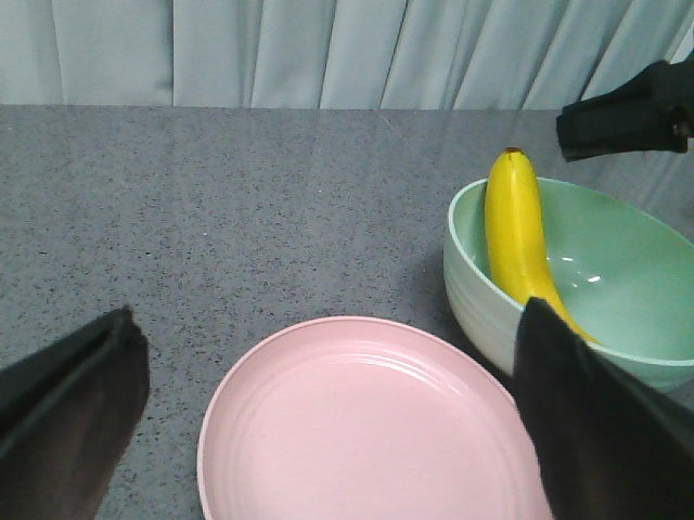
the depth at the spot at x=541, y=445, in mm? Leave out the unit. 91
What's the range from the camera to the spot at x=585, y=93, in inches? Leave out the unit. 35.7
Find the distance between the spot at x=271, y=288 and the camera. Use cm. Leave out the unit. 41.9
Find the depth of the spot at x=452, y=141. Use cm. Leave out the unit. 71.7
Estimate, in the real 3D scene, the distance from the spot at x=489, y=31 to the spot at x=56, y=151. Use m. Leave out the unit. 0.568
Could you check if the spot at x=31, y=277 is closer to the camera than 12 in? No.
